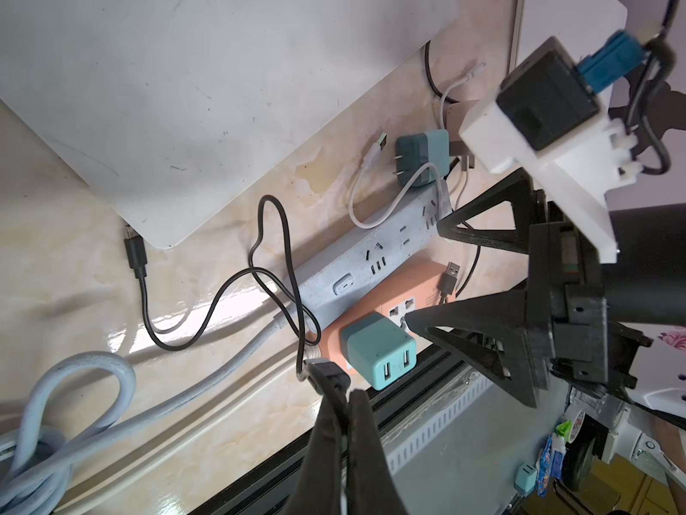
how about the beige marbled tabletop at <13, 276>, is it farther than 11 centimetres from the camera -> yes
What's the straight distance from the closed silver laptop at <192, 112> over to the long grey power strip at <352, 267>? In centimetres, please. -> around 14.1 centimetres
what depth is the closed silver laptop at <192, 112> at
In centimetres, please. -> around 15.4 centimetres
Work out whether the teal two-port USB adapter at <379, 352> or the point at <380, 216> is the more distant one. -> the point at <380, 216>
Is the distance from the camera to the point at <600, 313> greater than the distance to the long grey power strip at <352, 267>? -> no
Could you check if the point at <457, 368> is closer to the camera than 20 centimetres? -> no
